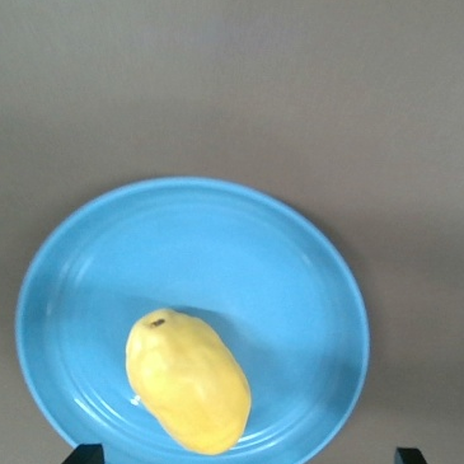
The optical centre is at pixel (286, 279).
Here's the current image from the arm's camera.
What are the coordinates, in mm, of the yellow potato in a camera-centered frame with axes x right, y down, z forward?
-51, 49, 250
